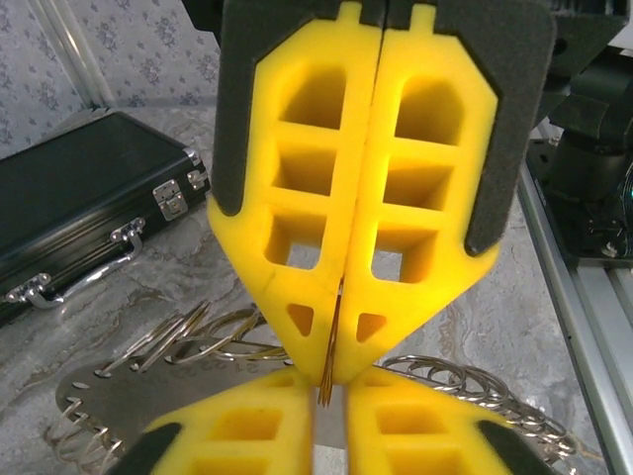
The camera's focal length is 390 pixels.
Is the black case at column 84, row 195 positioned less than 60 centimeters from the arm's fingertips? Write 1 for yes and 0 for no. 1
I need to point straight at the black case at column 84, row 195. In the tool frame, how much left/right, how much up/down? left by 23.3 centimeters; down by 5.1 centimeters
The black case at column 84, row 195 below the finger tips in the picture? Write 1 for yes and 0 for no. 0
